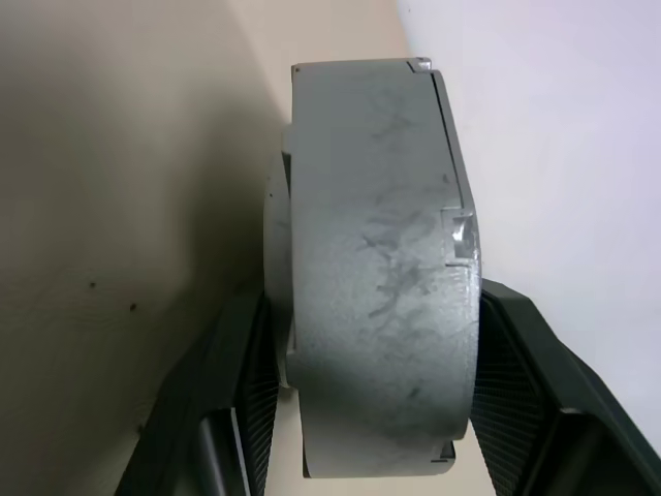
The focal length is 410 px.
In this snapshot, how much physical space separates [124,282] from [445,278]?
0.06 m

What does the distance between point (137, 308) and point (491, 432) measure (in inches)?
2.87

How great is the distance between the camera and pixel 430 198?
6.7 centimetres

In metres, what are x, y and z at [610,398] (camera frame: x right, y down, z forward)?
(0.043, 0.023, 0.061)

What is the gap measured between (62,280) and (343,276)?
0.05m

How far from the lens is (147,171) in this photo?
0.287 feet

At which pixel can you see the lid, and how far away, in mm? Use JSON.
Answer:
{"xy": [372, 259], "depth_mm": 64}

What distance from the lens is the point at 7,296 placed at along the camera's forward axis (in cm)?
6.4

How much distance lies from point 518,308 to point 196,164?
7.8cm

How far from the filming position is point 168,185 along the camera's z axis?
3.58 inches

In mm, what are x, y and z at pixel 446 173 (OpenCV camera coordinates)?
(20, -13, 69)

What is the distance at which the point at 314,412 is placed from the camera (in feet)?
0.23

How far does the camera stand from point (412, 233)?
2.55 inches

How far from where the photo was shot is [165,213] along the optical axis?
0.292 feet

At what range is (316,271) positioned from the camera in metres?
0.06
